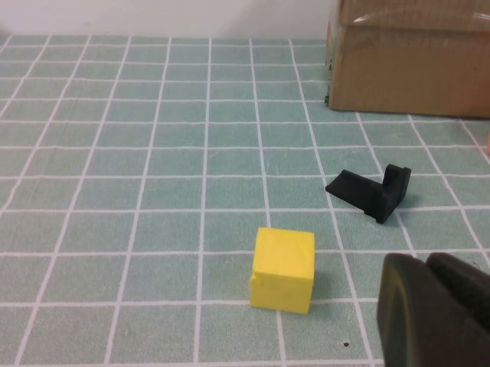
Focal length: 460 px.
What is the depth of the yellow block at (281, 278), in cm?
27.0
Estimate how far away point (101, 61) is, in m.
0.524
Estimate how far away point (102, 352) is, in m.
0.259
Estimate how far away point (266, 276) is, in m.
0.259
